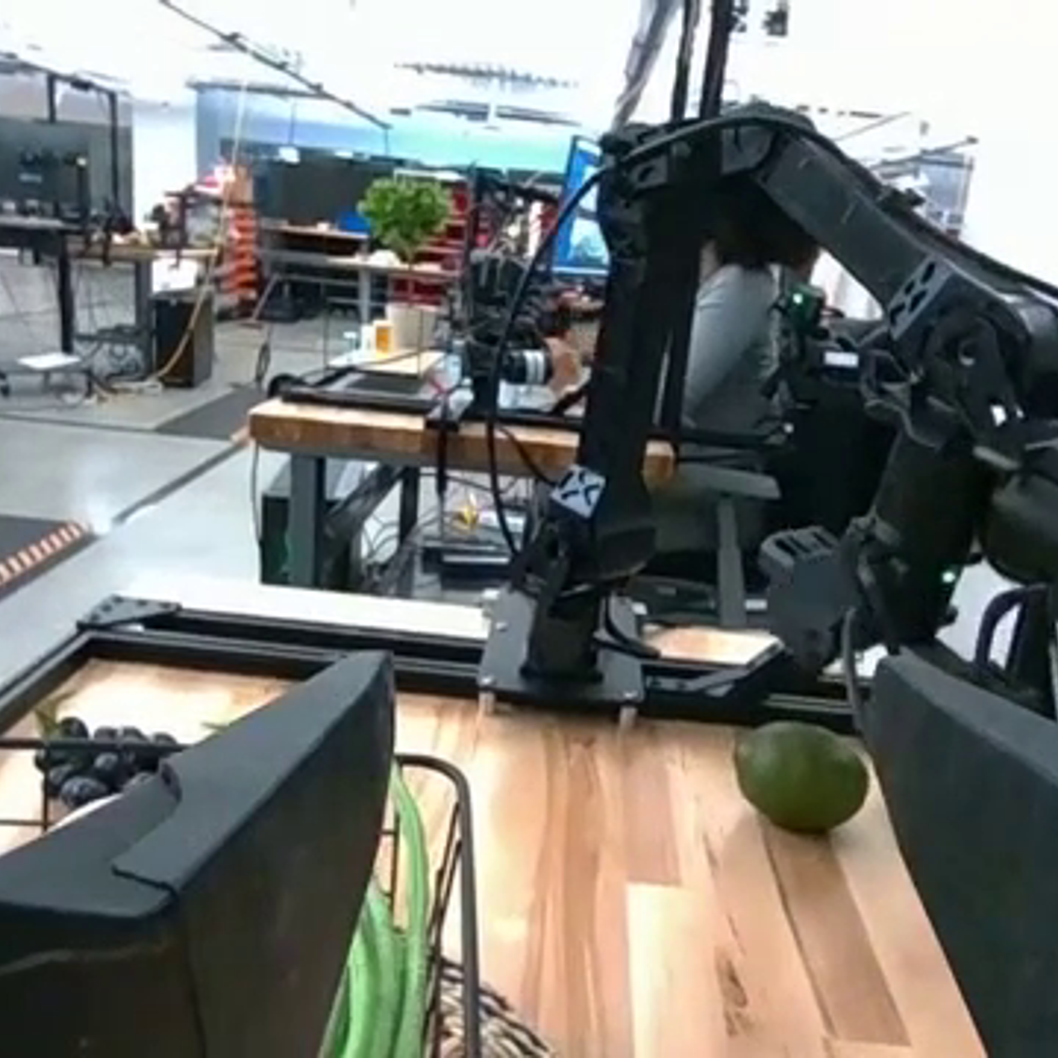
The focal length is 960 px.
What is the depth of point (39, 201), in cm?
496.1
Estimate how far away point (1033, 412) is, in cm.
50.3
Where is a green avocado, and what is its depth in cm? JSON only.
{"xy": [800, 771], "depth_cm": 61.5}
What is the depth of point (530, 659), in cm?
75.5
